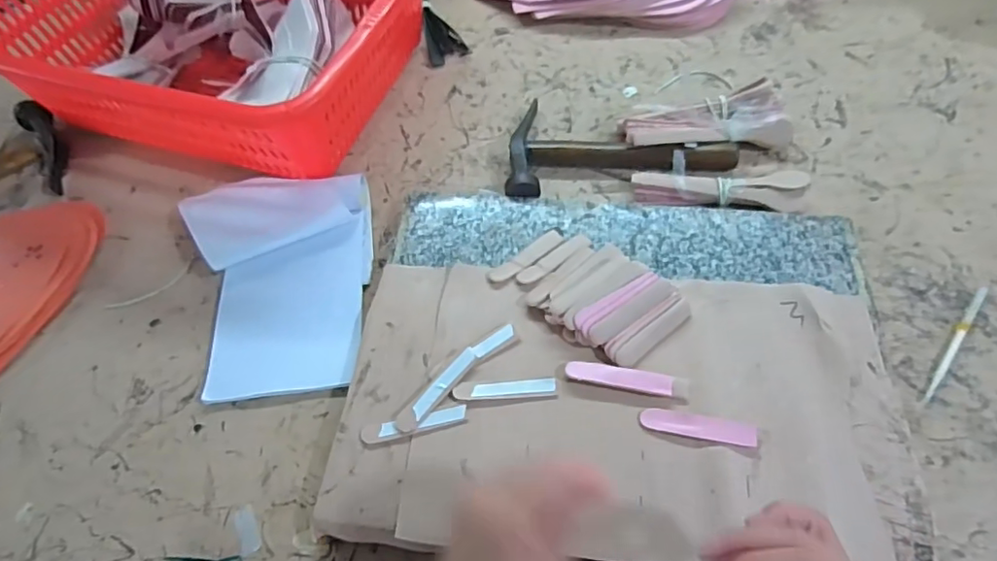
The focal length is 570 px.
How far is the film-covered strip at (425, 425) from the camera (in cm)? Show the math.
Edges: (360, 437), (466, 413)
Actual span across the line of sight: about 8.0 cm
Span in the image = sqrt((466 - 360)^2 + (437 - 413)^2) = 109 px
Depth = focal length * actual span / span in the image = 570 * 8.0 / 109 = 41.8 cm
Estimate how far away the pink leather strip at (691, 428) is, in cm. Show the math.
Edges: (638, 417), (756, 437)
Actual span across the line of sight: about 8.5 cm
Span in the image = sqrt((756 - 638)^2 + (437 - 417)^2) = 120 px
Depth = focal length * actual span / span in the image = 570 * 8.5 / 120 = 40.4 cm
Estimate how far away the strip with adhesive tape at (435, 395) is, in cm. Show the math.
Edges: (473, 351), (398, 429)
Actual span across the line of sight: about 8.2 cm
Span in the image = sqrt((473 - 398)^2 + (429 - 351)^2) = 108 px
Depth = focal length * actual span / span in the image = 570 * 8.2 / 108 = 43.3 cm
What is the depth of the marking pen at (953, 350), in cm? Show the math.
Edges: (983, 287), (922, 403)
Actual span across the line of sight: about 10.4 cm
Span in the image = sqrt((983 - 922)^2 + (403 - 287)^2) = 131 px
Depth = focal length * actual span / span in the image = 570 * 10.4 / 131 = 45.3 cm
